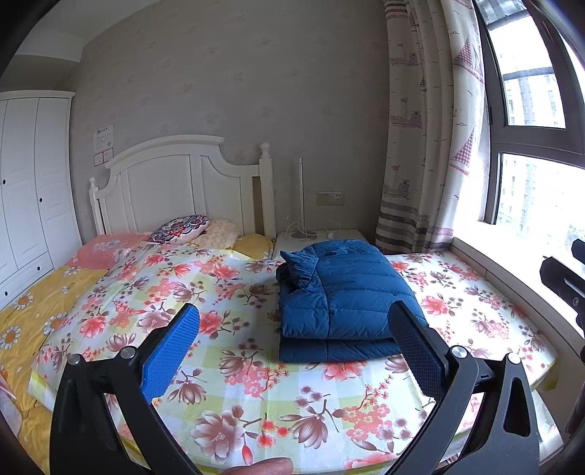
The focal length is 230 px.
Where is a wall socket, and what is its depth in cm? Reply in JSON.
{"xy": [325, 198], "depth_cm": 130.0}
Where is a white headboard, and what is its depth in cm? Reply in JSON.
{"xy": [165, 178], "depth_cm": 122.1}
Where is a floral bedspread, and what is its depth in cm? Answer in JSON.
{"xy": [234, 406], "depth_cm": 24.4}
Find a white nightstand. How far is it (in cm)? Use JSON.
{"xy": [285, 243], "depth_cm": 119.8}
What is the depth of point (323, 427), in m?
0.214
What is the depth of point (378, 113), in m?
1.105
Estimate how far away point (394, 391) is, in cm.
25.3
